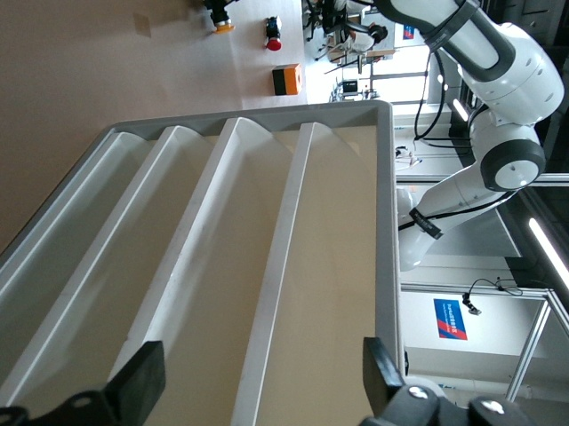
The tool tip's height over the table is 22 cm.
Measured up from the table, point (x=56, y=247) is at 3 cm.
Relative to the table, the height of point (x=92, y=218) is 4 cm.
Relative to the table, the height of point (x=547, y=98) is 51 cm.
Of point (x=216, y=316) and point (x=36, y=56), point (x=36, y=56) is lower.
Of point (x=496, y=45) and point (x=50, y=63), point (x=496, y=45) is higher.
